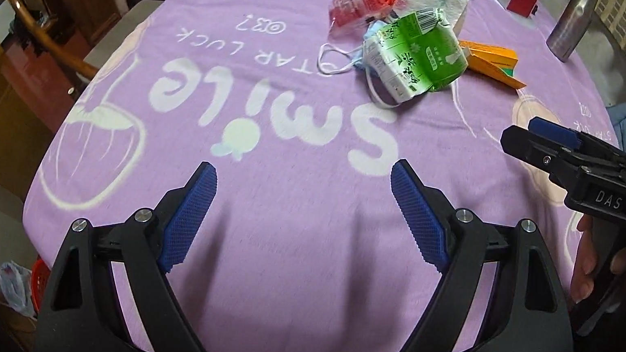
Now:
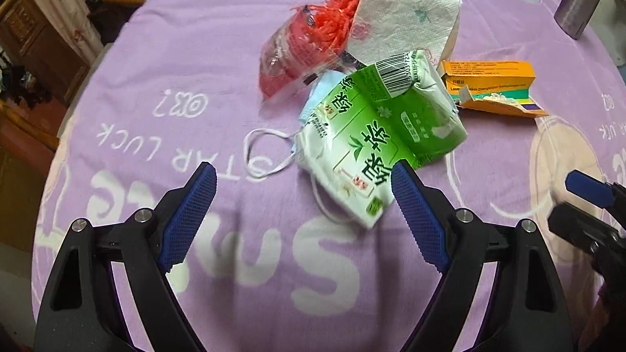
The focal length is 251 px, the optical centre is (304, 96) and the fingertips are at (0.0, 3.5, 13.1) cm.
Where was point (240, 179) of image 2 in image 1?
[312, 73]
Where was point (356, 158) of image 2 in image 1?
[399, 64]
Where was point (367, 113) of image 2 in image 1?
[404, 46]
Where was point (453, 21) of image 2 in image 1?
[462, 10]
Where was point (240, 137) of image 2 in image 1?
[313, 48]
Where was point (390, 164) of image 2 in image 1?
[418, 78]
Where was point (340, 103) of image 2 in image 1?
[390, 33]
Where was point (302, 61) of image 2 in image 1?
[368, 6]
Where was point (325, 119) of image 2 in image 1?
[382, 38]
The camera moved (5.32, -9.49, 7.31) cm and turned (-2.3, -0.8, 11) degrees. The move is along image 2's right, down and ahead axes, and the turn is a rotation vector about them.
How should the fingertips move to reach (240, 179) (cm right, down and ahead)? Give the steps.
In image 1: (312, 73)
Lens distortion: small
Without the rotation = (312, 73) rotated by (2.3, 0.8, -11) degrees = (310, 61)
Shift in y = 61 − 179 = -118 px
Pixels from centre = 61 − 96 = -35 px
Depth = (focal length × move down − pixels from centre × move ahead) / shift = (251 × (-9.49) − (-35) × 7.31) / (-118) = (-2381.99 − (-255.85)) / (-118) = -2126.14 / (-118) = 18.0 cm
Right of the camera ≈ -4.9 cm
Down from the camera ≈ 6.3 cm
Offset = (right, down, depth) − fingertips = (-4.9, 6.3, 18.0) − (0.0, 3.5, 13.1) = (-4.9, 2.8, 4.9) cm
Between the fingers? no
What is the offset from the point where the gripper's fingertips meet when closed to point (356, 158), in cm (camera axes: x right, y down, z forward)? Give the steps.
In image 1: (399, 64)
Lens distortion: small
Without the rotation = (399, 64) rotated by (2.3, 0.8, -11) degrees = (395, 35)
Shift in y = 35 − 158 = -123 px
Pixels from centre = 35 − 96 = -61 px
Depth = (focal length × move down − pixels from centre × move ahead) / shift = (251 × (-9.49) − (-61) × 7.31) / (-123) = (-2381.99 − (-445.91)) / (-123) = -1936.08 / (-123) = 15.7 cm
Right of the camera ≈ 3.4 cm
Down from the camera ≈ 4.0 cm
Offset = (right, down, depth) − fingertips = (3.4, 4.0, 15.7) − (0.0, 3.5, 13.1) = (3.4, 0.5, 2.6) cm
Between the fingers? no
